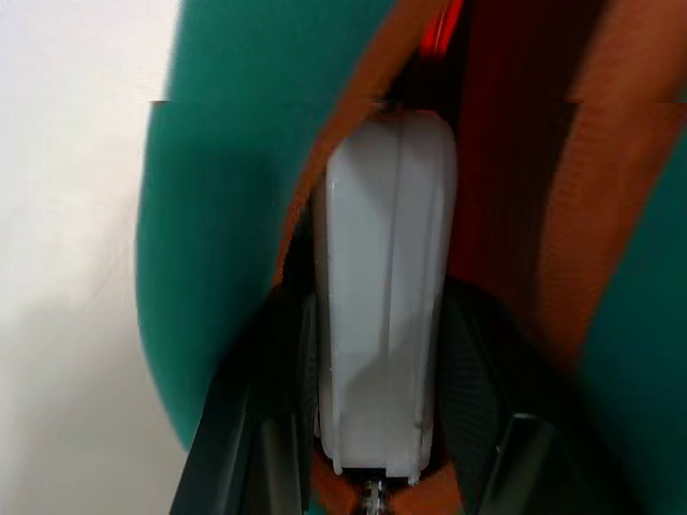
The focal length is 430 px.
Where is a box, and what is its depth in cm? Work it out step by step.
Position in the image: (383, 289)
Edge pixels: (321, 289), (440, 300)
Size in pixels = √((440 − 321)² + (300 − 289)²) = 120 px
Real size ≈ 2.1 cm
Depth = focal length × real size ÷ size in pixels = 430 × 2.1 ÷ 120 = 7.5 cm
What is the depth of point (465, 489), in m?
0.069
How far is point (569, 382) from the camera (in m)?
0.067
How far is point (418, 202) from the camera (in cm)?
7.0
